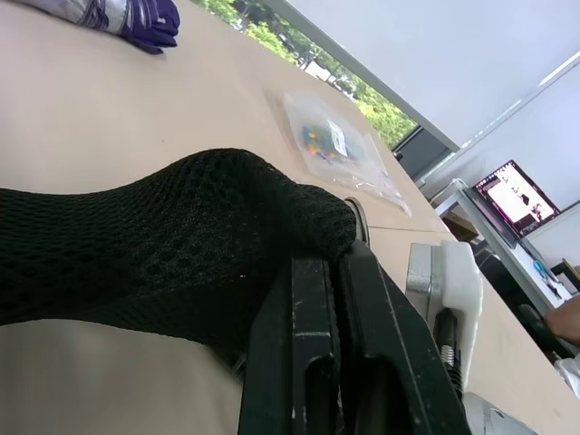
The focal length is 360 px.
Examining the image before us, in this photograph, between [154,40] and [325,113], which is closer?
[154,40]

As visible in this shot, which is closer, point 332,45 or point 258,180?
point 258,180

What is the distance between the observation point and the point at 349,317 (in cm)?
6.4

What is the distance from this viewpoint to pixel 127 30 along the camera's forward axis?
0.978ft

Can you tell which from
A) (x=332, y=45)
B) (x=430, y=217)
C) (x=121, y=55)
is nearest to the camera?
(x=121, y=55)

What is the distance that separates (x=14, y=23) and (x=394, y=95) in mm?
1020

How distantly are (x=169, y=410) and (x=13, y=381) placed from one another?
2.33 inches

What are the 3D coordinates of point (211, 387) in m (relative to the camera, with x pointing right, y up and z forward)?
(-0.038, -0.083, 0.171)

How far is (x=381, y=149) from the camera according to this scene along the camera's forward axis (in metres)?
0.676

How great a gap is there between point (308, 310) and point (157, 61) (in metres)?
0.341

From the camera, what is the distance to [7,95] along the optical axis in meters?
0.197

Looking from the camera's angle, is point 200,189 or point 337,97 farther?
point 337,97

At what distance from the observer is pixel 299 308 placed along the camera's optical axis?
0.064 meters

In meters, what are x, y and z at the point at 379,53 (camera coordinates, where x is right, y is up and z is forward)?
(0.232, 0.429, 0.939)

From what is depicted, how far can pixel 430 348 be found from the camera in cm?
6.0

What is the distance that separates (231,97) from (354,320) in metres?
0.367

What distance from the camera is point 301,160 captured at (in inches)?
15.92

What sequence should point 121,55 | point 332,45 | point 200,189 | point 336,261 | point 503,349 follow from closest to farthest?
point 336,261
point 200,189
point 121,55
point 503,349
point 332,45

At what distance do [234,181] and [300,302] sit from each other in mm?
46

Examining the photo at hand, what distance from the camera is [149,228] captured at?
9.9 cm

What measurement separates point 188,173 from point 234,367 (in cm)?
12.4

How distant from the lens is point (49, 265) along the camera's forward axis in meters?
0.089

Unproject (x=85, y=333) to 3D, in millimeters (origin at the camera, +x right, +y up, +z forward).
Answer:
(-85, -48, 145)
